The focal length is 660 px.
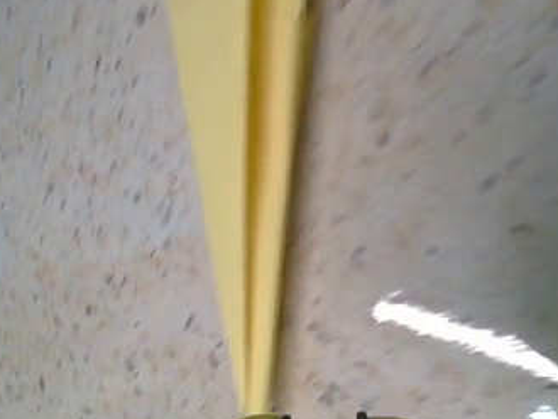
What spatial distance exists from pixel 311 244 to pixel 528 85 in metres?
0.055

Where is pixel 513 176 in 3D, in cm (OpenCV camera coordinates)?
(3.8, -0.5, 10.6)

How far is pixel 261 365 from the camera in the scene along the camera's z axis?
150mm

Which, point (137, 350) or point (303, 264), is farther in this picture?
point (137, 350)

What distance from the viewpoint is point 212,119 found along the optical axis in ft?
0.502

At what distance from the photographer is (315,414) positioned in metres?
0.145

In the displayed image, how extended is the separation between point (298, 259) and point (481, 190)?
1.79 inches

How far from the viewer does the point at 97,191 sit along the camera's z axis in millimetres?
192

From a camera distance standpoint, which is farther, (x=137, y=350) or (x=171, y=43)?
(x=137, y=350)

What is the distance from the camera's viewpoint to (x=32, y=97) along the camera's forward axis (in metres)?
0.208

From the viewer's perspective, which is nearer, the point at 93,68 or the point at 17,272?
the point at 93,68

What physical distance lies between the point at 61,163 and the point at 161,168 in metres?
0.049

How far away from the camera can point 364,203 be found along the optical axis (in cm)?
12.7

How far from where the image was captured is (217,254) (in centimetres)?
15.9

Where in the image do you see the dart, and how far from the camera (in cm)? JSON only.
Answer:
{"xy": [237, 44], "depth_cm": 14.3}

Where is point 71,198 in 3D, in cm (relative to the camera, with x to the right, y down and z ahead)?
(-6.2, -0.3, 20.2)

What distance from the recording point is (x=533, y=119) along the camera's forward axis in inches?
4.01

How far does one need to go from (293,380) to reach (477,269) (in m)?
0.055
